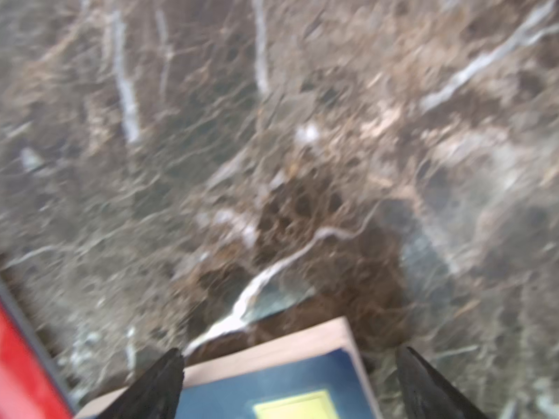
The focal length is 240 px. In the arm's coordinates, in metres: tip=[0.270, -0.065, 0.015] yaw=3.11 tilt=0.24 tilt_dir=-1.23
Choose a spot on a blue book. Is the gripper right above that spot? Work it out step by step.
Blue book: at (274, 384)
Where the gripper would land: (286, 344)
Gap right in the picture ≈ -0.004 m
Gap up in the picture ≈ -0.013 m
Picture right, in the arm's axes = (cos(yaw), sin(yaw)) = (cos(3.11), sin(3.11)) = (-1.000, 0.032)
Picture up, in the arm's axes = (-sin(yaw), cos(yaw)) = (-0.032, -1.000)
Move = gap right * picture right + gap up * picture up = -0.004 * (-1.000, 0.032) + (-0.013) * (-0.032, -1.000) = (0.004, 0.013) m
New position = tip + move = (0.270, -0.065) + (0.004, 0.013) = (0.274, -0.052) m
Distance to move = sqrt(0.004^2 + 0.013^2) = 0.014 m
Lined up (within 0.02 m)? 0.014 < 0.02, so yes
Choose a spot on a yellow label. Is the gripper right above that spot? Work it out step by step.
Yellow label: at (293, 406)
Where the gripper would land: (286, 344)
Gap right in the picture ≈ 0.004 m
Gap up in the picture ≈ -0.022 m
Picture right, in the arm's axes = (cos(yaw), sin(yaw)) = (cos(3.11), sin(3.11)) = (-1.000, 0.032)
Picture up, in the arm's axes = (-sin(yaw), cos(yaw)) = (-0.032, -1.000)
Move = gap right * picture right + gap up * picture up = 0.004 * (-1.000, 0.032) + (-0.022) * (-0.032, -1.000) = (-0.003, 0.022) m
New position = tip + move = (0.270, -0.065) + (-0.003, 0.022) = (0.267, -0.043) m
Distance to move = sqrt((-0.003)^2 + 0.022^2) = 0.022 m
Lined up (within 0.02 m)? 0.022 >= 0.02, so no
